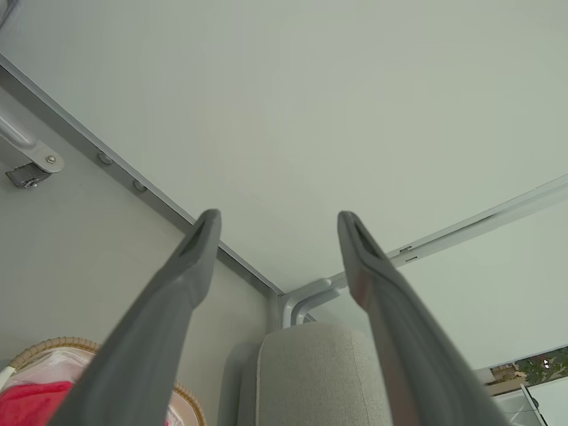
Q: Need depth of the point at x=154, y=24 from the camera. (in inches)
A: Seen from the camera, the point at x=154, y=24 lies at a depth of 17.9 inches.
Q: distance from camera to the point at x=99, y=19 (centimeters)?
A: The distance from the camera to the point at x=99, y=19 is 44.4 centimeters.
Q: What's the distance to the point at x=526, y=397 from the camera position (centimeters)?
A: The camera sees the point at x=526, y=397 at a depth of 313.0 centimeters.
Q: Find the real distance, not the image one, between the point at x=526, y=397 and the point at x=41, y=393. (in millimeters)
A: The 3D distance between the point at x=526, y=397 and the point at x=41, y=393 comes to 4440 millimeters.
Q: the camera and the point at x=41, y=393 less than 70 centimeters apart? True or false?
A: True.
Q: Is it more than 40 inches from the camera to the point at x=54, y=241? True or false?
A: False.
